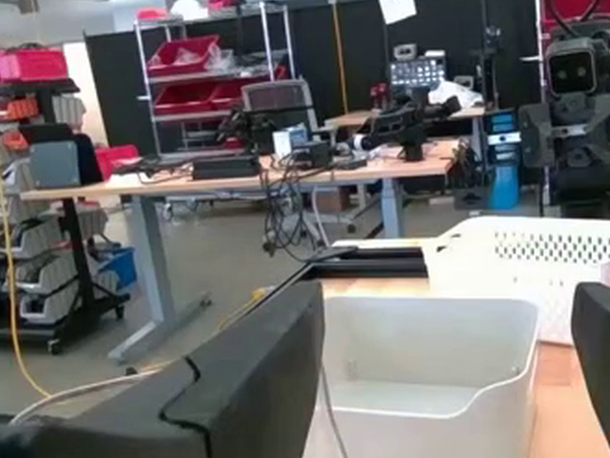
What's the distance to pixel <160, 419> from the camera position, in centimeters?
Its depth is about 6 centimeters.
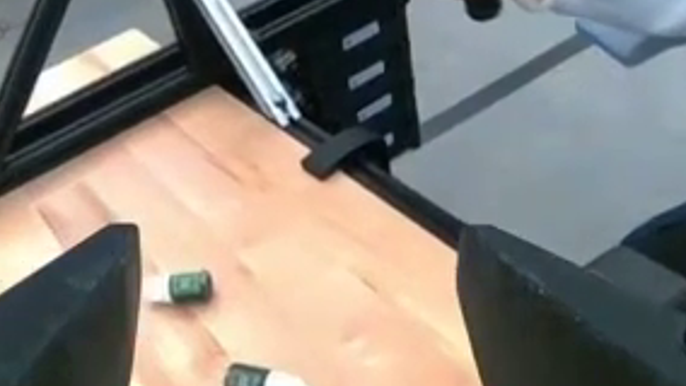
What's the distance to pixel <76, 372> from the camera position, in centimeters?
Its depth is about 8 centimeters.
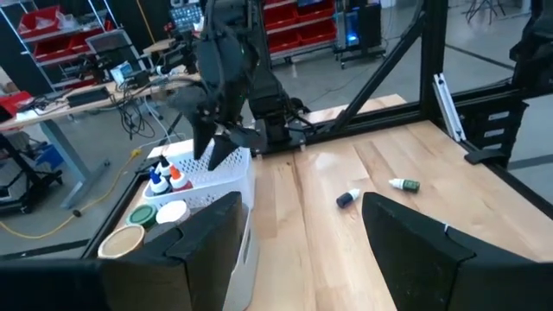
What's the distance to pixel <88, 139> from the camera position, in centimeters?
Its depth is about 361 centimeters.
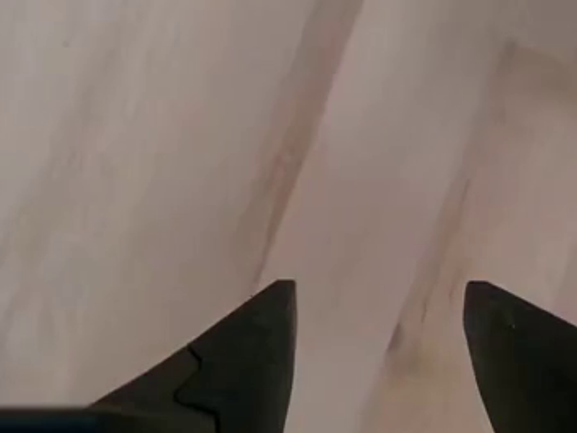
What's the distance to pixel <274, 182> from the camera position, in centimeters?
Its depth is about 17 centimeters.
